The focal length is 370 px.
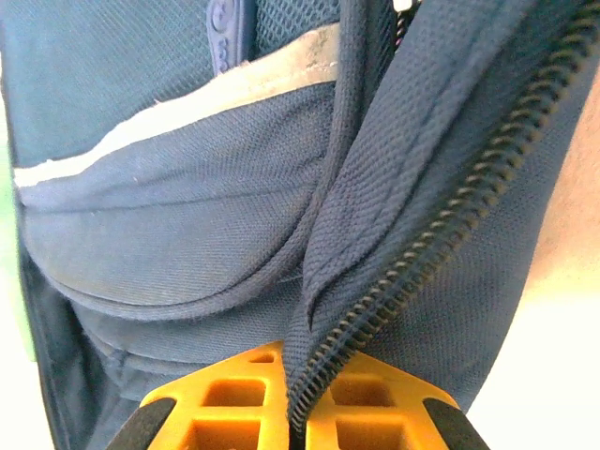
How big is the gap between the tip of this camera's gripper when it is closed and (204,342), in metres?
0.045

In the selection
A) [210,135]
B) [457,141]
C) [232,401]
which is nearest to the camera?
[457,141]

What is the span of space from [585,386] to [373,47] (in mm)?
106

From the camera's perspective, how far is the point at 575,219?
0.313 feet

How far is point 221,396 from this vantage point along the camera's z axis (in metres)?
0.072

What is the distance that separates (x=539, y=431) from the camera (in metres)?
0.109

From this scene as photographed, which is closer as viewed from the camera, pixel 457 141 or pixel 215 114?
pixel 457 141

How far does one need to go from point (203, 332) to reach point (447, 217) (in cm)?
9.5

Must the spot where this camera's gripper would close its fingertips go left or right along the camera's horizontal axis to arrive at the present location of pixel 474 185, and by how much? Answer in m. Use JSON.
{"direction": "right", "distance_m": 0.024}

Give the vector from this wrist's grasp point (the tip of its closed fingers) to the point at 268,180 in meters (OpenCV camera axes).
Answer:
(-0.010, -0.047, 0.005)

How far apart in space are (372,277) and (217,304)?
6.3 cm

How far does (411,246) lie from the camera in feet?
0.186

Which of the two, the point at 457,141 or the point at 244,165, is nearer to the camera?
the point at 457,141

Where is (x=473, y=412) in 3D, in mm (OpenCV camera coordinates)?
(57, 63, 121)

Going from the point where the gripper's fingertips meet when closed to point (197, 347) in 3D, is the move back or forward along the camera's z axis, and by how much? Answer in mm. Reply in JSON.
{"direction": "forward", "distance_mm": 32}

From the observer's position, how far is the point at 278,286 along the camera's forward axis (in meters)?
0.105

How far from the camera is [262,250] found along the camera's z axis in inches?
3.92

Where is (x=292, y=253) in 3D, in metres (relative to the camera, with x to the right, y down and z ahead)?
(-0.002, 0.008, 0.097)

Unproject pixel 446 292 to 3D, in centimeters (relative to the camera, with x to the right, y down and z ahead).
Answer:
(3.4, 1.6, 8.6)

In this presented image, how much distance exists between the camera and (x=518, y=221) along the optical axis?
0.272 ft

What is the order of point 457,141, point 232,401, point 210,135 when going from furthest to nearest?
point 210,135
point 232,401
point 457,141

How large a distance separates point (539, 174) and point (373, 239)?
4.6 cm

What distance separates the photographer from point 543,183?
81mm

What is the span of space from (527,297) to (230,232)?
88 millimetres

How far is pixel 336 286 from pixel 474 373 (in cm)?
6.1

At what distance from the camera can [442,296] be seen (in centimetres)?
8.7

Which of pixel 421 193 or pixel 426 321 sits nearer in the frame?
pixel 421 193
